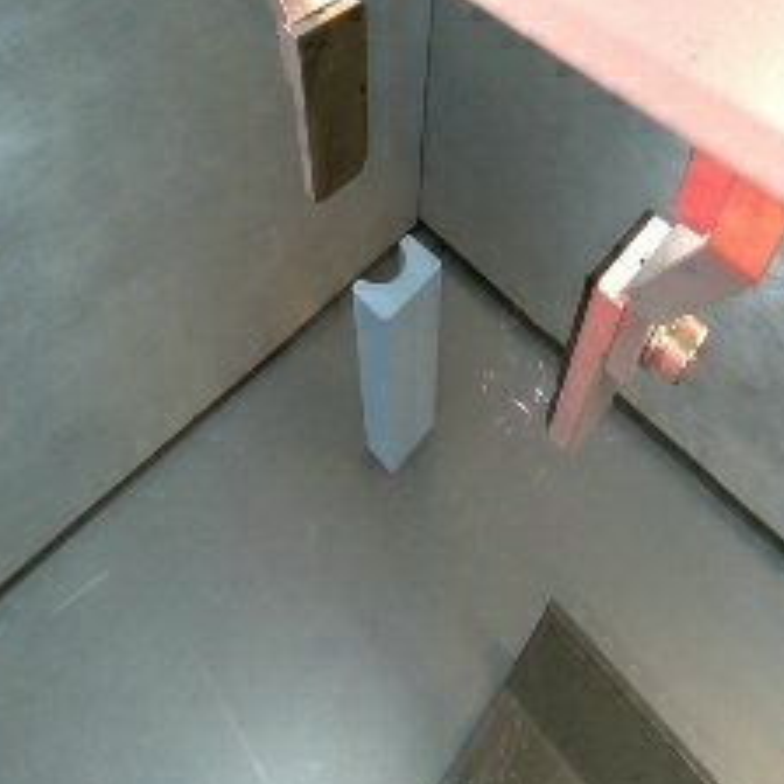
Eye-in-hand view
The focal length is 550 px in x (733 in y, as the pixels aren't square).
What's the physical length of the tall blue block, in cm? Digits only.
9.8
